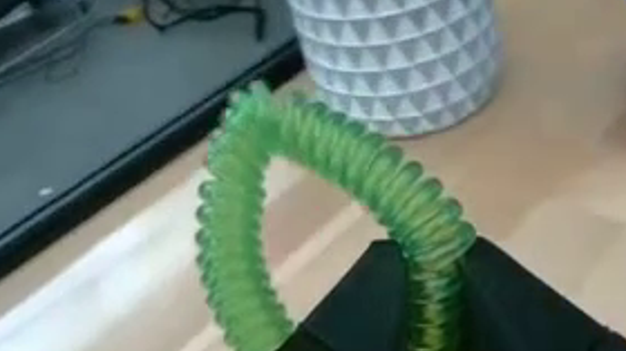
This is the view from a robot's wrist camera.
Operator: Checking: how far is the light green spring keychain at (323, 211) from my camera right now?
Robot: 433 mm
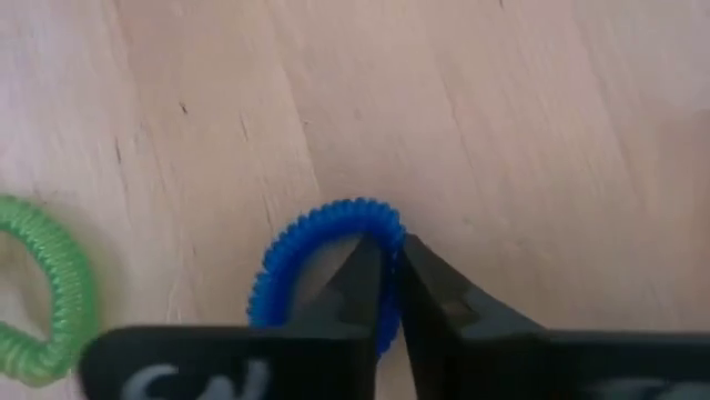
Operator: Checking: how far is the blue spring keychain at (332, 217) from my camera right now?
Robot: 99 mm
